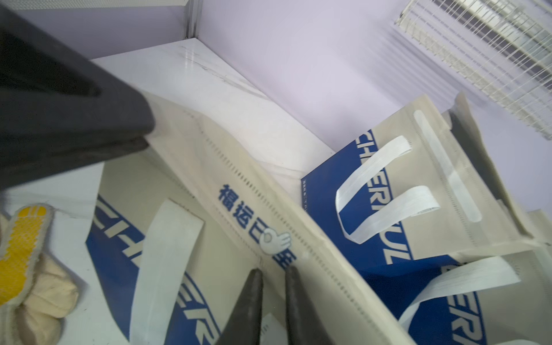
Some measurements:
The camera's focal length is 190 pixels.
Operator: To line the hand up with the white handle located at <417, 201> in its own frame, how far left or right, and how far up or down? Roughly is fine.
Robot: It's 0.15 m to the right and 0.04 m down.
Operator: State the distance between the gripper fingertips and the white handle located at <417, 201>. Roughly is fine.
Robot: Close to 0.19 m.
